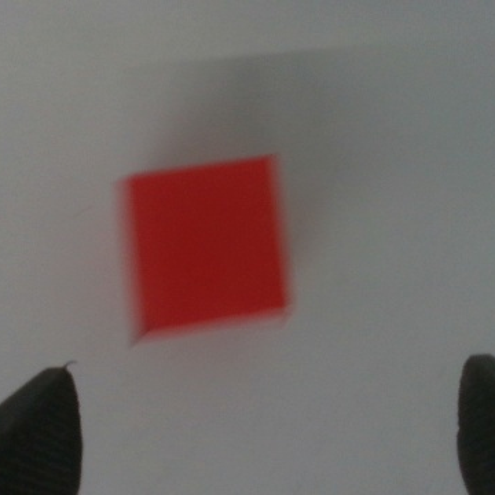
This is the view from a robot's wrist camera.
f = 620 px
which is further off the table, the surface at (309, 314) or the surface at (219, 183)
the surface at (219, 183)

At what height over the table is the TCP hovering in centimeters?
12.8 cm

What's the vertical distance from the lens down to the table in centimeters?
24.7 cm

